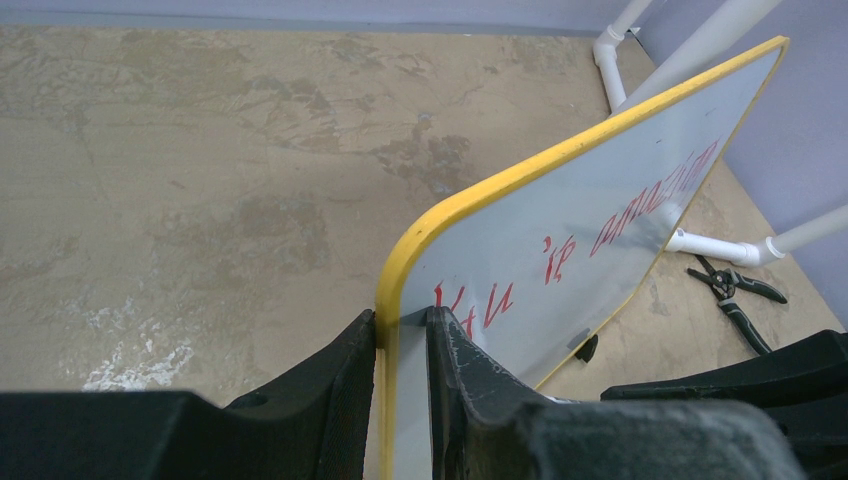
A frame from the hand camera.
<question>L/R offset to the whiteboard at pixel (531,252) from the tips? A rough figure will do.</question>
<answer>2 inches to the right.</answer>
<question>Still short of the whiteboard after the jaws advance 3.1 inches straight ahead? Reply YES or NO.</question>
<answer>NO.</answer>
